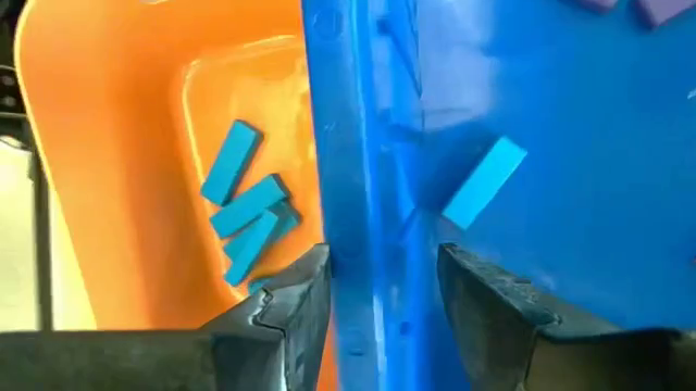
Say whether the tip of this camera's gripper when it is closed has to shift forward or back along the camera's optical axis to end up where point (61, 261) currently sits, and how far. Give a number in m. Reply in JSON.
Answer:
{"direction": "forward", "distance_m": 0.254}

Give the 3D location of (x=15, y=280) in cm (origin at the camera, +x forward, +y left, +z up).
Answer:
(37.2, 36.0, -8.9)

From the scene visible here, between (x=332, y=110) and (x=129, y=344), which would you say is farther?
(x=332, y=110)

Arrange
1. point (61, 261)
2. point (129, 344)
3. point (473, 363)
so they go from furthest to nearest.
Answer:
point (61, 261) → point (473, 363) → point (129, 344)

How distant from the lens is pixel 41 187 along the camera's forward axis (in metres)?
0.356

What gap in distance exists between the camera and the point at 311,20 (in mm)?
97

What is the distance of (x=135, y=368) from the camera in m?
0.036

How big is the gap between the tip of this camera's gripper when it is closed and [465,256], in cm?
2.6

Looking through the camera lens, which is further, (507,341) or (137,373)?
(507,341)

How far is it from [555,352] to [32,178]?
0.468m

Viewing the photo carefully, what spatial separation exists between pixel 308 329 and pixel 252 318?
0.016 metres

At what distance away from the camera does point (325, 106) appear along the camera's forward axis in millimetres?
100

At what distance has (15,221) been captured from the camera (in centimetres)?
36.2

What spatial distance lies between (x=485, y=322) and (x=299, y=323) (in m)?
0.039

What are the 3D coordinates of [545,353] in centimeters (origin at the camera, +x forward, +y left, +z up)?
(5.5, -3.0, -2.5)

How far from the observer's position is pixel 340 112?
0.327ft

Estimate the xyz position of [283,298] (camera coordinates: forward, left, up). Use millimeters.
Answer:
(69, 14, -20)

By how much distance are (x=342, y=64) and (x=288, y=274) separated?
0.058m

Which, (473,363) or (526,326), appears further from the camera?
(473,363)

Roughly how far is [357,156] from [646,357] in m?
0.075

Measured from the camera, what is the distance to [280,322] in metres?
0.060

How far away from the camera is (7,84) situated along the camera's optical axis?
0.322 meters

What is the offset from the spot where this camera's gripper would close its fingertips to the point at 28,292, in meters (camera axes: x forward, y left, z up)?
(0.262, 0.357, -0.083)

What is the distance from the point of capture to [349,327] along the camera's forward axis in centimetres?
10.6

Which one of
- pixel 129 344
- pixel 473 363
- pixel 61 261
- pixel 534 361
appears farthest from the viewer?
pixel 61 261

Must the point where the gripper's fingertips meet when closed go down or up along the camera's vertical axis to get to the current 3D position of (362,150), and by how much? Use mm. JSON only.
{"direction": "up", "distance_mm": 32}

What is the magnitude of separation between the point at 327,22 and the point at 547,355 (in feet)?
0.302
